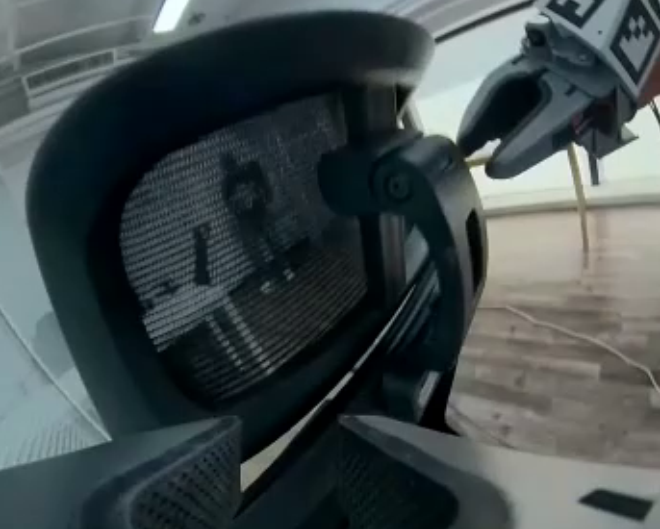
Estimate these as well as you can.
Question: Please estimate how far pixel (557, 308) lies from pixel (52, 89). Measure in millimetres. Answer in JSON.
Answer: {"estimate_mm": 4347}

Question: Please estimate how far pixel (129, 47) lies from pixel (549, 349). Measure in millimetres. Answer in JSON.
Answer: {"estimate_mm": 4268}

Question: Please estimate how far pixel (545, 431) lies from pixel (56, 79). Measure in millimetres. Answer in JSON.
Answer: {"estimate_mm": 4291}

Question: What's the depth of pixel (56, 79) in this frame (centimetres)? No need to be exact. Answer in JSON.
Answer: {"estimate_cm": 180}

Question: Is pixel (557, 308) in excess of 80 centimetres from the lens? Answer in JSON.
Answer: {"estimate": true}

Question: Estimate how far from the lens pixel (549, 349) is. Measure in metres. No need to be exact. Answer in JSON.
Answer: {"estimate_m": 1.25}

